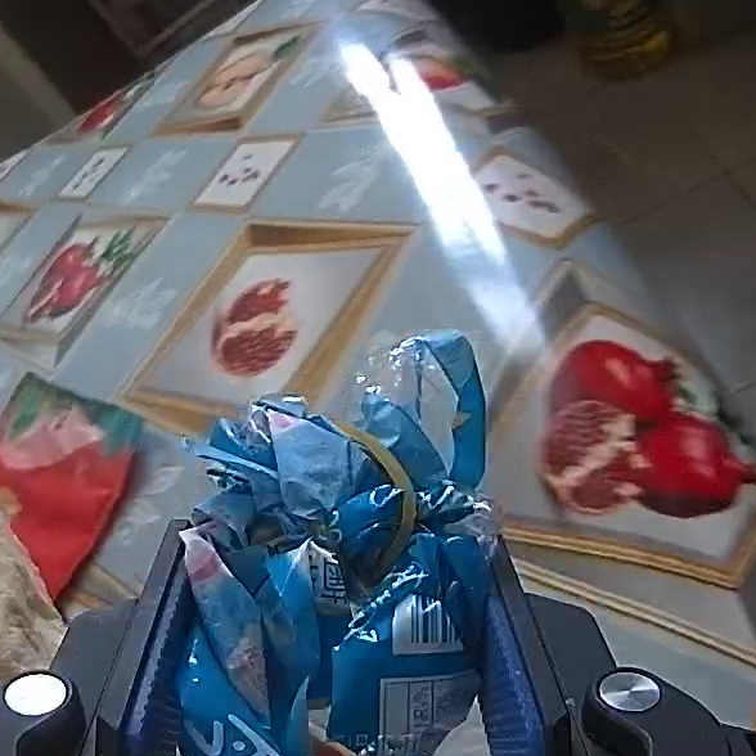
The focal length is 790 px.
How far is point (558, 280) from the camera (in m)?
0.31
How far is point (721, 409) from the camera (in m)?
0.26
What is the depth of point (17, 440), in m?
0.42
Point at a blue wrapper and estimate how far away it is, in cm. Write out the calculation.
Pixel: (336, 559)
Edges: (194, 600), (484, 608)
Size in the image = sqrt((484 - 194)**2 + (608 - 600)**2) = 290 px
Actual size ~ 3.8 cm
Depth = focal length * actual size / size in the image = 790 * 3.8 / 290 = 10.4 cm
